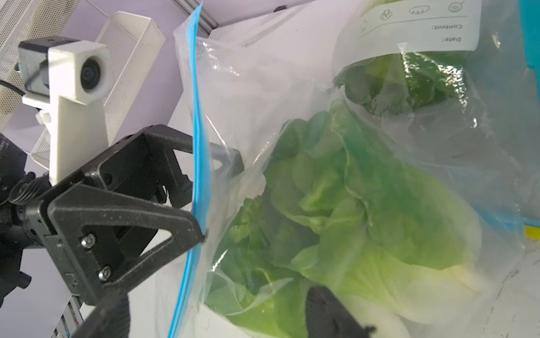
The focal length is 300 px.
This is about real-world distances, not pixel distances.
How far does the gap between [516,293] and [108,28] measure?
719mm

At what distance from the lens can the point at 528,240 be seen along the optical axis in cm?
29.0

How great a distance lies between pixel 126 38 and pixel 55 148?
1.651 ft

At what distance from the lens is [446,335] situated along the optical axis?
295 mm

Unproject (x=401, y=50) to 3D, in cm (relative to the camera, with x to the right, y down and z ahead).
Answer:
(11.7, -10.2, 29.2)

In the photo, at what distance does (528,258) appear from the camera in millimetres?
287

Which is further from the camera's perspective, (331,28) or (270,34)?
(270,34)

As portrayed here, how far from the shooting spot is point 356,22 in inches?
13.01

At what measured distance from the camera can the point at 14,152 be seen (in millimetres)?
199

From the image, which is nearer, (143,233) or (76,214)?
(76,214)

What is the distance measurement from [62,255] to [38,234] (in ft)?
0.089

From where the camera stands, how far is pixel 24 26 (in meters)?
0.390

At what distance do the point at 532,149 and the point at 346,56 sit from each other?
0.174m

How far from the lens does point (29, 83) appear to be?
6.58 inches

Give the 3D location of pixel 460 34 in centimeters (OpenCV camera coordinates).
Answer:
(15.6, -10.7, 27.5)

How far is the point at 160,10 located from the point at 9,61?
15.42 inches

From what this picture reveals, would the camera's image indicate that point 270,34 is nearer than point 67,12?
No

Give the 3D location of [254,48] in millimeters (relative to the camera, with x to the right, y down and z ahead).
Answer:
(-34, -239, 621)

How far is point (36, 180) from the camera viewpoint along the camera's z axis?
0.636 feet

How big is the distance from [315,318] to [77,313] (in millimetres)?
745

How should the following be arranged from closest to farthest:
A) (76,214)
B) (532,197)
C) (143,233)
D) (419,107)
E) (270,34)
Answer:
(76,214), (143,233), (532,197), (419,107), (270,34)

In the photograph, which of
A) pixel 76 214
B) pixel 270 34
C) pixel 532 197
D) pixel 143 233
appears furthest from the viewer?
pixel 270 34

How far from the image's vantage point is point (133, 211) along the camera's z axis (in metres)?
0.156
